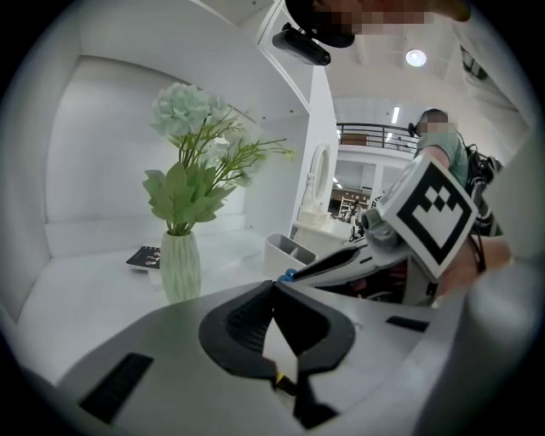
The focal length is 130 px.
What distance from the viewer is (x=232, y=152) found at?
0.451ft

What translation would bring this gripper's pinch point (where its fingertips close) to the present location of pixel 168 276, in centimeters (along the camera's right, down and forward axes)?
(-13.3, 1.6, 1.3)

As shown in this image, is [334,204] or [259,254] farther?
[334,204]

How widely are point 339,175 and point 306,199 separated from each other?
3.631 meters

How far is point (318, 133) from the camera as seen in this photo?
3.608 ft

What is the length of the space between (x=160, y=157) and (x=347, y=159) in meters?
4.271

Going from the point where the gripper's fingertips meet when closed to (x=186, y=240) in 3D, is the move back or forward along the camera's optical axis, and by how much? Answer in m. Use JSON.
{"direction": "forward", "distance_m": 0.024}

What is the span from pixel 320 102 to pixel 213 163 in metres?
1.528

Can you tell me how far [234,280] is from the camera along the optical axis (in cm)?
25.5

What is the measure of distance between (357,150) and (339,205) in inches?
79.52

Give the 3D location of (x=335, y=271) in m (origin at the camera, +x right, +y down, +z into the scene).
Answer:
(0.061, 0.050, 0.110)

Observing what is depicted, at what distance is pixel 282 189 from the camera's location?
46.5cm

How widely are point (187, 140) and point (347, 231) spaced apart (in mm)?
1273

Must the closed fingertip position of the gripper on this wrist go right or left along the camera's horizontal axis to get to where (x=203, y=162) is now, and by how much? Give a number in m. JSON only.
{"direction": "left", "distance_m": 0.083}

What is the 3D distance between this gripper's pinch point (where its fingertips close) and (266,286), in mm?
20

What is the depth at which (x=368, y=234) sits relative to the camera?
12.0 cm

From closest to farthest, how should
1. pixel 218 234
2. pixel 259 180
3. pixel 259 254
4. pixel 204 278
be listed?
pixel 204 278 < pixel 259 254 < pixel 218 234 < pixel 259 180

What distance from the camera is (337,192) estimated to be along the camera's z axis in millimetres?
4442

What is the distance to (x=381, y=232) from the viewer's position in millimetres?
90

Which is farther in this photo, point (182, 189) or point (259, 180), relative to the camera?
point (259, 180)

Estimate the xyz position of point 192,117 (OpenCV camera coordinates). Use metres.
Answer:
(-0.054, -0.069, 0.066)

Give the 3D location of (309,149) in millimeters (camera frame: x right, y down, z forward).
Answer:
(327, -604, 1019)

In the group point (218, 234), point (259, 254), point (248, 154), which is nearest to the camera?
point (248, 154)

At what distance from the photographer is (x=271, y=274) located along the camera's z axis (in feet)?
0.943

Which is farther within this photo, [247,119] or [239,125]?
[247,119]

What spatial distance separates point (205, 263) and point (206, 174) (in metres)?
0.226

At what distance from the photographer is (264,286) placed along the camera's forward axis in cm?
9.4
